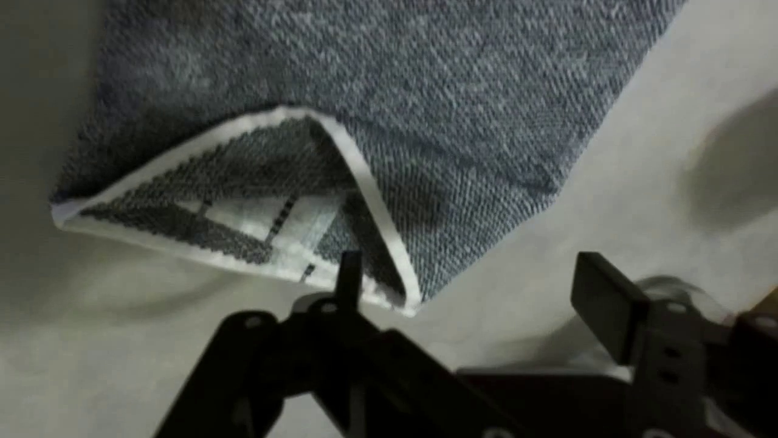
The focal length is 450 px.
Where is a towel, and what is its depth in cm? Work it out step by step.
Location: (309, 129)
Edge pixels: (65, 157), (577, 157)
Span in the image = 577 − 65 = 512 px
True span ≈ 25.4 cm
Distance = focal length × true span / span in the image = 450 × 25.4 / 512 = 22.3 cm
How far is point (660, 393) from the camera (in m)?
0.08
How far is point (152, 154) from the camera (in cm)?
20.7
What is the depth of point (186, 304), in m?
0.29
